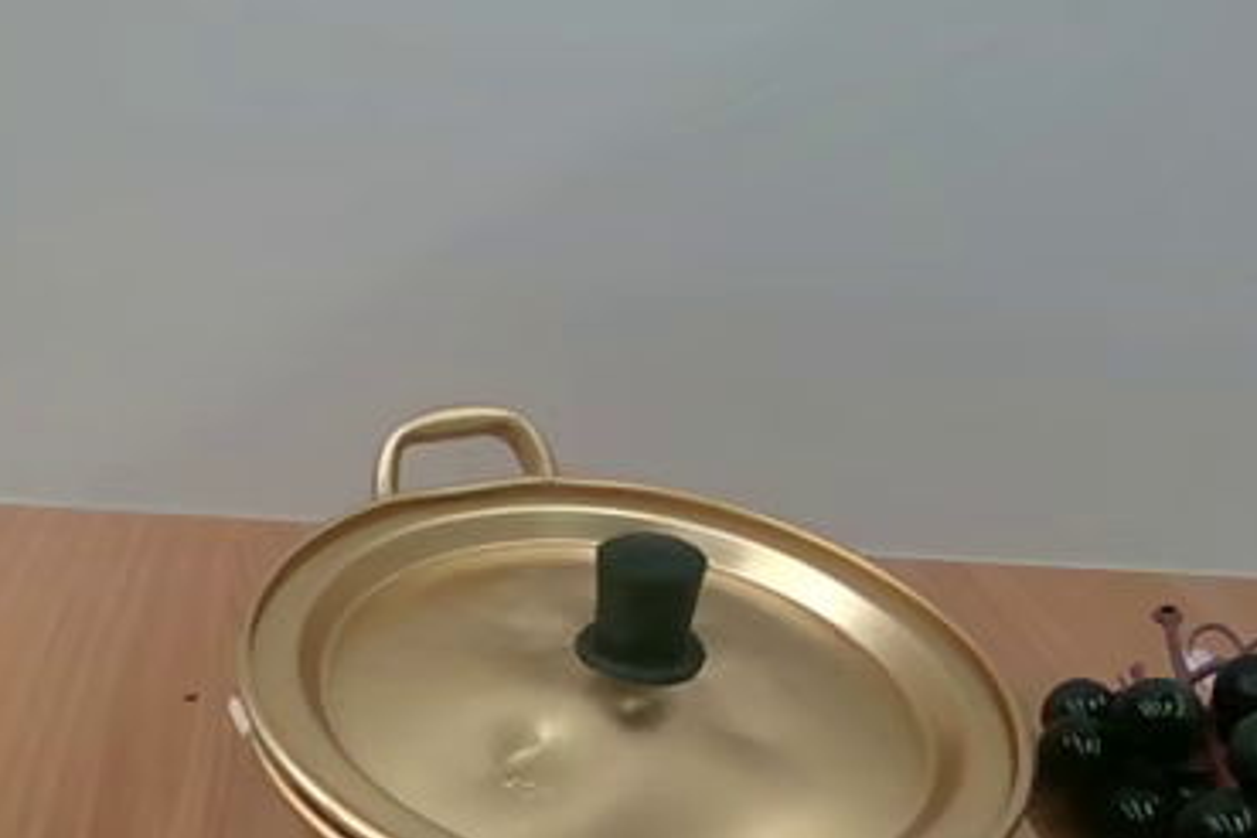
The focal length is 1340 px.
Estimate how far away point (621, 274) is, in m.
0.459
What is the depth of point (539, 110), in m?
0.429
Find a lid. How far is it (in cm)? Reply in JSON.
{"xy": [488, 693], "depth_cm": 28.1}
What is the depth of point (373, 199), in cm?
44.3
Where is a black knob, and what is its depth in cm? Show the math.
Location: (638, 642)
Edges: (639, 683), (644, 533)
Span in the image = sqrt((644 - 639)**2 + (683 - 533)**2) = 150 px
Actual span ~ 3.2 cm
Depth = focal length * actual span / span in the image = 1340 * 3.2 / 150 = 28.6 cm
